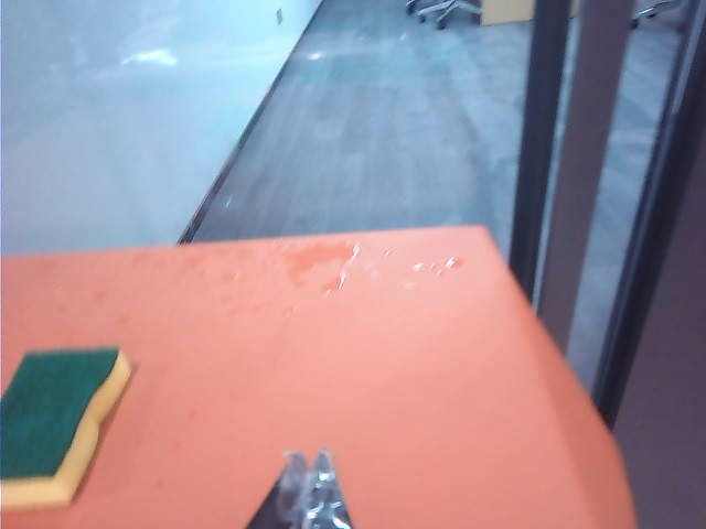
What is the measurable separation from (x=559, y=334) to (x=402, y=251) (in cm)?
19.4

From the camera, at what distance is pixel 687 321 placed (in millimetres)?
517

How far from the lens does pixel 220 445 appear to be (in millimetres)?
322

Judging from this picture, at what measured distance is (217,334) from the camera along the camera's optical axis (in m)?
0.41

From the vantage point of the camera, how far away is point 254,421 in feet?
1.10

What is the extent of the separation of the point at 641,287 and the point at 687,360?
0.10m

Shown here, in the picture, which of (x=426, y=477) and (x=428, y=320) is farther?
(x=428, y=320)

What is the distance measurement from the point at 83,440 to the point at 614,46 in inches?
18.30

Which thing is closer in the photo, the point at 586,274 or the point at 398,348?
the point at 398,348

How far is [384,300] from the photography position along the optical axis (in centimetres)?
42.4

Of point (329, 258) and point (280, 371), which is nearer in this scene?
point (280, 371)

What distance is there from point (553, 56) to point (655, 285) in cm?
25.7

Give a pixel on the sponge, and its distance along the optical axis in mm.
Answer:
(56, 418), 316 mm

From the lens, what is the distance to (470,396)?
1.096 ft

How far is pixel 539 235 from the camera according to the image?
0.59m

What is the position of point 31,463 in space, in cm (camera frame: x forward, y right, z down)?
(28.7, -18.8, 11.5)

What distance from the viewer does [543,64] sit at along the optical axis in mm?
483

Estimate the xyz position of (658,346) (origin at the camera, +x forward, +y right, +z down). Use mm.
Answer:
(556, 329, 92)
